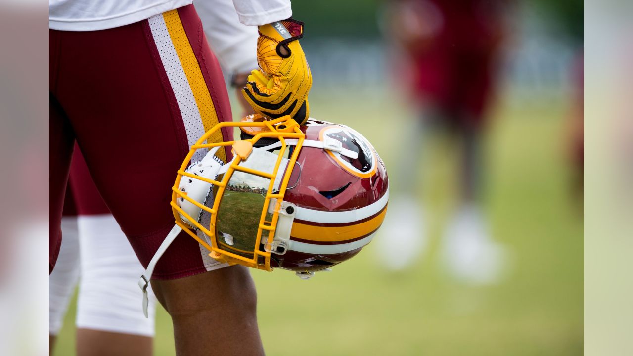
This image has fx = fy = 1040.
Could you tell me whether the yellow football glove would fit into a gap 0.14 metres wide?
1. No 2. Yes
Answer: 2. Yes
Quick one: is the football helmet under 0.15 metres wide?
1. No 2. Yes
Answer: 1. No
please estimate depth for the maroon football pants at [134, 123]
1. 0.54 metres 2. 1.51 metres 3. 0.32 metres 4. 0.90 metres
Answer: 2. 1.51 metres
